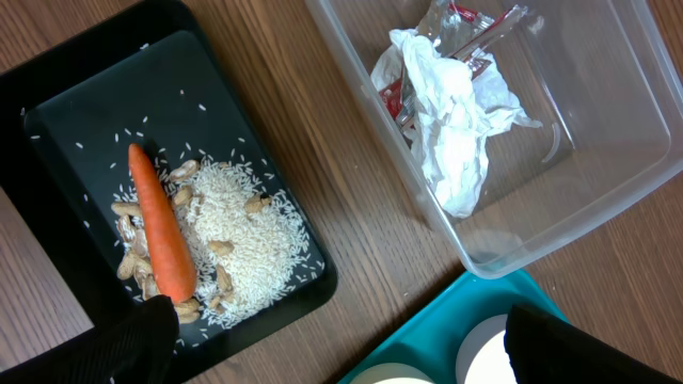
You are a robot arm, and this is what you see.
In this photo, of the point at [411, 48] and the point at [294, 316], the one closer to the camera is the point at [411, 48].
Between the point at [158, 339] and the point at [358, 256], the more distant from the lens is the point at [358, 256].
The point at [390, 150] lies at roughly 30.9 cm from the camera.
